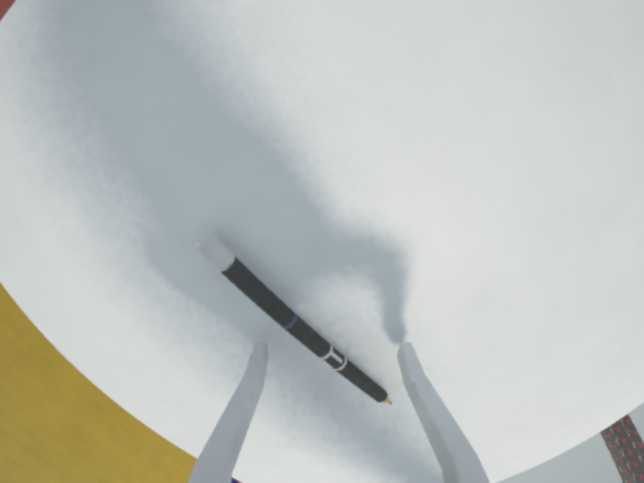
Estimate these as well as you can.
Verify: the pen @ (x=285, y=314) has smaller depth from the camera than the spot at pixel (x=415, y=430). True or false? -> true
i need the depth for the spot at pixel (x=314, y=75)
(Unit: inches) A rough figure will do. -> That's 3 in.
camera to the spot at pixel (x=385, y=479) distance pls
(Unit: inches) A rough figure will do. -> That's 11 in.
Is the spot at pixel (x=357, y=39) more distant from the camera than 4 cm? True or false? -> true
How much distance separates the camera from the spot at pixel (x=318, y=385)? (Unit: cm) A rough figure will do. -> The camera is 17 cm from the spot at pixel (x=318, y=385).
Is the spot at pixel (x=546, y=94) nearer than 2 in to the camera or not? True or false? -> false
